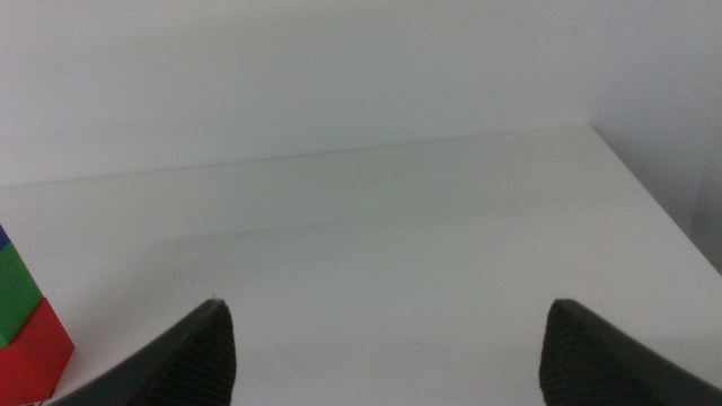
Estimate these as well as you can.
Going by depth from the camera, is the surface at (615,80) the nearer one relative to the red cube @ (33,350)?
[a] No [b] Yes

[a]

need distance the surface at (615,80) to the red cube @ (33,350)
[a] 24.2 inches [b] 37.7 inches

[a]

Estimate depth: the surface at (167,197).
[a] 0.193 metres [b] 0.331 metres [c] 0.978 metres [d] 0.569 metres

[d]

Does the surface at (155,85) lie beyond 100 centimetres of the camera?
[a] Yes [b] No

[b]

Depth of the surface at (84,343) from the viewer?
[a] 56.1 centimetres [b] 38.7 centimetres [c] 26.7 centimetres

[b]

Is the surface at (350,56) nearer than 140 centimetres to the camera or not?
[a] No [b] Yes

[b]

